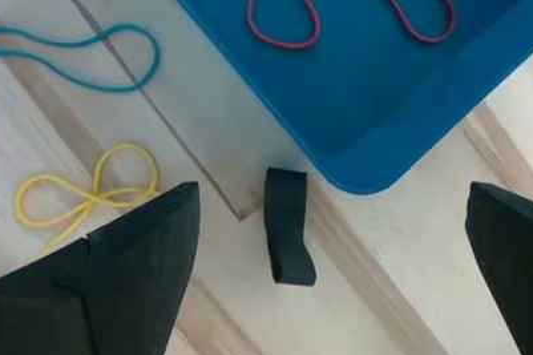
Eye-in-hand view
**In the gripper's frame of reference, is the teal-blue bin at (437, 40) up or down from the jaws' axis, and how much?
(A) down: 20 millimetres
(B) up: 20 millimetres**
B

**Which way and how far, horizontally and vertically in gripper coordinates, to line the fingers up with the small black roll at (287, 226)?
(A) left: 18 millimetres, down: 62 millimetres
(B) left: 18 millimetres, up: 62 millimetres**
A

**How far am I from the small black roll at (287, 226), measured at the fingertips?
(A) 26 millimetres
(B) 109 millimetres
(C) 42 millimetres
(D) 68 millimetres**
B

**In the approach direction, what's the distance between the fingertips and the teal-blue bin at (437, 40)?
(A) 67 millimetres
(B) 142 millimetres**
B

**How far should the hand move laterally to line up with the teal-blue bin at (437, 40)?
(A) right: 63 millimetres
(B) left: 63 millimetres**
A

